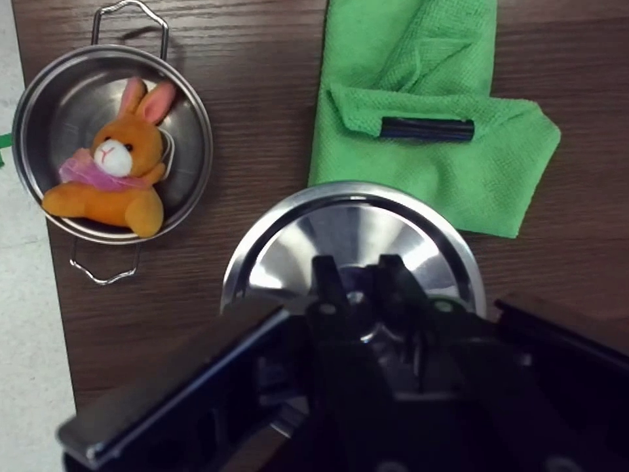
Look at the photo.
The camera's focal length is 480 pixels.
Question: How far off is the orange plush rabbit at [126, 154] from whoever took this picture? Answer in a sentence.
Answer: Seen from the camera, the orange plush rabbit at [126, 154] lies at a depth of 23.8 cm.

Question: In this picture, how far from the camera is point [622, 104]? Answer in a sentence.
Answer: The depth of point [622, 104] is 29.9 cm.

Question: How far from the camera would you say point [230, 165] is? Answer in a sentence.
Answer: From the viewpoint of this photo, point [230, 165] is 27.7 cm away.

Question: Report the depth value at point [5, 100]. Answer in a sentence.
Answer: The distance from the camera to point [5, 100] comes out to 92.0 cm.

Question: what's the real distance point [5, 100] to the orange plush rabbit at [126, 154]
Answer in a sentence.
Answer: The 3D distance between point [5, 100] and the orange plush rabbit at [126, 154] comes to 88.8 cm.

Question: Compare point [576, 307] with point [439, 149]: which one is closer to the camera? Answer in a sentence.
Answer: Comparing how far point [576, 307] and point [439, 149] are from the camera, the nearer is point [439, 149].

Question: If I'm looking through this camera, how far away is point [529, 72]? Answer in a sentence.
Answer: The camera is separated from point [529, 72] by 28.9 cm.

